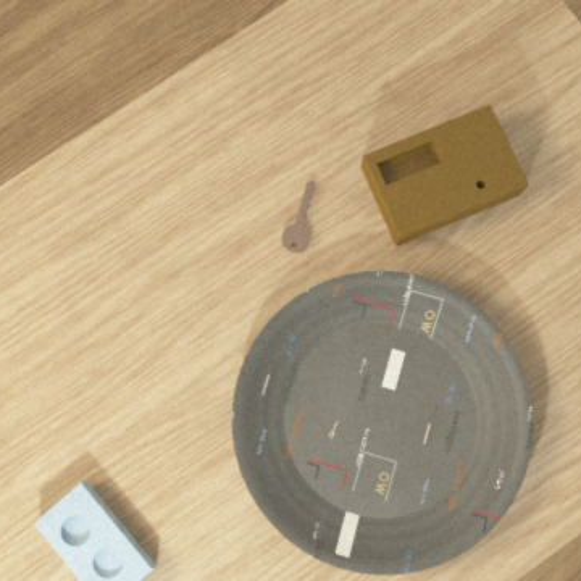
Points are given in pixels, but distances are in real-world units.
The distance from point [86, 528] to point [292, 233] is 240 mm.
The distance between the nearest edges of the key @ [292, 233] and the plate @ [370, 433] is 30 mm.
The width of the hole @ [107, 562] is 20 mm.
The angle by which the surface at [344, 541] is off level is 22°.
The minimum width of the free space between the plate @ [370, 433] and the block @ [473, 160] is 21 mm.
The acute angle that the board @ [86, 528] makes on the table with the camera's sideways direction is 48°.
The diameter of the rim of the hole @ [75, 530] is 20 mm.
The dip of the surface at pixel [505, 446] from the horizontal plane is 23°.
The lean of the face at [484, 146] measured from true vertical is 90°.
